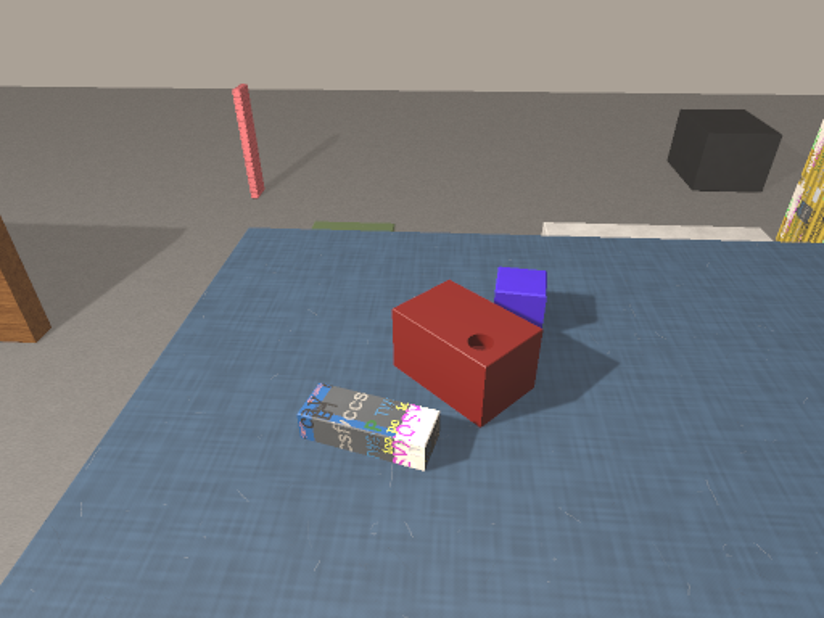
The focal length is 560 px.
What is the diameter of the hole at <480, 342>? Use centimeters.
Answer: 1.6
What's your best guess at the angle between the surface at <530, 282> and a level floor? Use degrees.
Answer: 0
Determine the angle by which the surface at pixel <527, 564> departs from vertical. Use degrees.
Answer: 90
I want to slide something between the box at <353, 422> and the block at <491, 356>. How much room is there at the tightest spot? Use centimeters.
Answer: 2.3
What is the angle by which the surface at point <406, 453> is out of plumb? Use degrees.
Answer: 0
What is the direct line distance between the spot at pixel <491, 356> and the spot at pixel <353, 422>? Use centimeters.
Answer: 8.9
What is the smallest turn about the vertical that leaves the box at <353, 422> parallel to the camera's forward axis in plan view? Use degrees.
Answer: 71
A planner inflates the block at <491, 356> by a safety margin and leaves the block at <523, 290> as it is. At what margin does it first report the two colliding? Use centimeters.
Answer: 2.7
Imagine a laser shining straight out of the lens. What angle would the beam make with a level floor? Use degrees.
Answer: 34
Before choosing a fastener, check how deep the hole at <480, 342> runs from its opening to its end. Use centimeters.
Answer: 0.9
